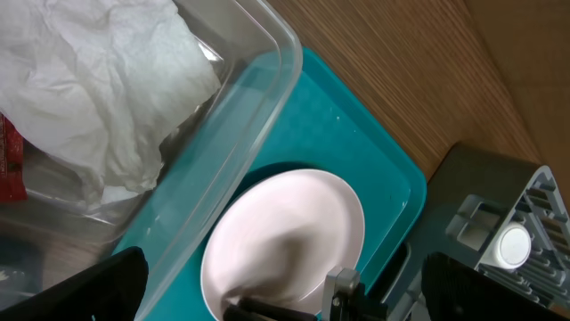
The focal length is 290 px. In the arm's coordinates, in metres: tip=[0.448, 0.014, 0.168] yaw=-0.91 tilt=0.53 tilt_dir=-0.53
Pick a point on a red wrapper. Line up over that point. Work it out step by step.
Red wrapper: at (14, 152)
Spot straight below the gripper: (223, 195)
Offset right in the picture ≈ -0.100 m
Offset up in the picture ≈ 0.018 m
Picture right, in the arm's axes = (cos(yaw), sin(yaw)) = (cos(-0.91), sin(-0.91)) = (0.614, -0.790)
Picture up, in the arm's axes = (-sin(yaw), cos(yaw)) = (0.790, 0.614)
Move = offset right * picture right + offset up * picture up = -0.100 * (0.614, -0.790) + 0.018 * (0.790, 0.614) = (-0.047, 0.090) m
Goal = tip + move = (0.448, 0.014) + (-0.047, 0.090) = (0.401, 0.104) m
Length of the move = sqrt((-0.047)^2 + 0.090^2) = 0.102 m
Lined up before moving (within 0.02 m)? 0.102 >= 0.02, so no
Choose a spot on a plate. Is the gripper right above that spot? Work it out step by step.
Plate: at (288, 234)
Spot straight below the gripper: (223, 195)
Offset right in the picture ≈ 0.096 m
Offset up in the picture ≈ -0.101 m
Picture right, in the arm's axes = (cos(yaw), sin(yaw)) = (cos(-0.91), sin(-0.91)) = (0.614, -0.790)
Picture up, in the arm's axes = (-sin(yaw), cos(yaw)) = (0.790, 0.614)
Move = offset right * picture right + offset up * picture up = 0.096 * (0.614, -0.790) + (-0.101) * (0.790, 0.614) = (-0.021, -0.138) m
Goal = tip + move = (0.448, 0.014) + (-0.021, -0.138) = (0.427, -0.124) m
Length of the move = sqrt((-0.021)^2 + (-0.138)^2) = 0.140 m
Lined up (within 0.02 m)? 0.140 >= 0.02, so no
